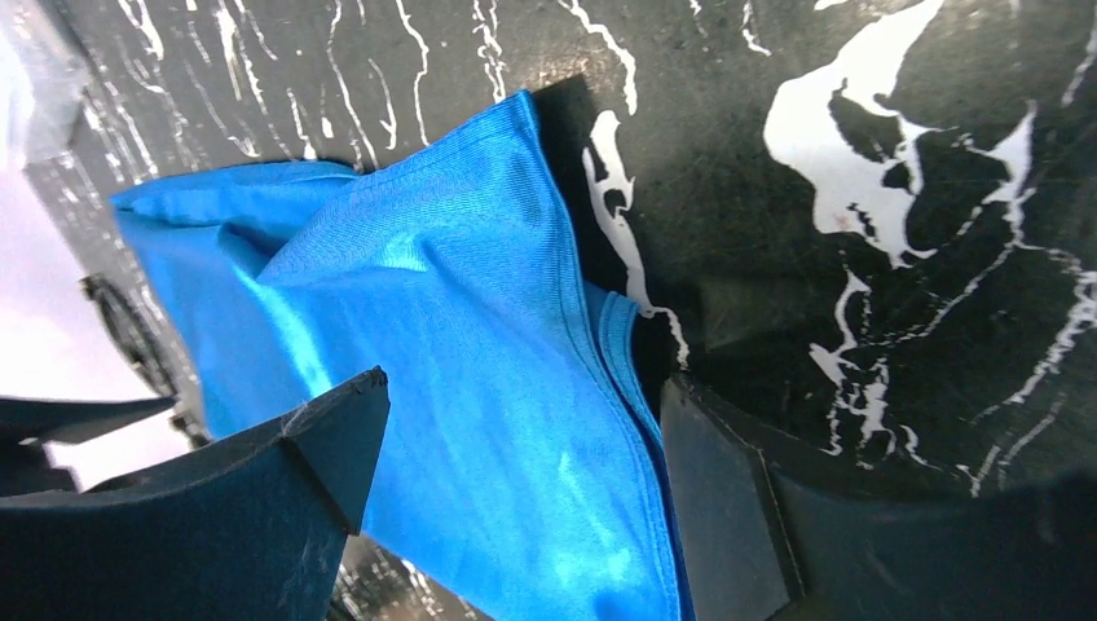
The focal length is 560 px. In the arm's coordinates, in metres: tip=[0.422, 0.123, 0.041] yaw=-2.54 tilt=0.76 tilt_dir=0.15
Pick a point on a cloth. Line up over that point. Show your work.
Cloth: pixel (329, 271)
Spot straight below the gripper: (563, 351)
Offset right in the picture ≈ -0.111 m
Offset up in the picture ≈ -0.008 m (measured parallel to the ground, though from here the point appears above the landing spot)
Picture right, in the arm's axes = (cos(yaw), sin(yaw)) = (cos(-2.54), sin(-2.54)) = (-0.824, -0.566)
Picture up, in the arm's axes = (-sin(yaw), cos(yaw)) = (0.566, -0.824)
Move = offset right * picture right + offset up * picture up = -0.111 * (-0.824, -0.566) + (-0.008) * (0.566, -0.824) = (0.087, 0.069) m
New position = tip + move = (0.422, 0.123) + (0.087, 0.069) = (0.509, 0.192) m
Distance to move = sqrt(0.087^2 + 0.069^2) = 0.111 m
Already lined up (within 0.02 m)? 0.111 >= 0.02, so no
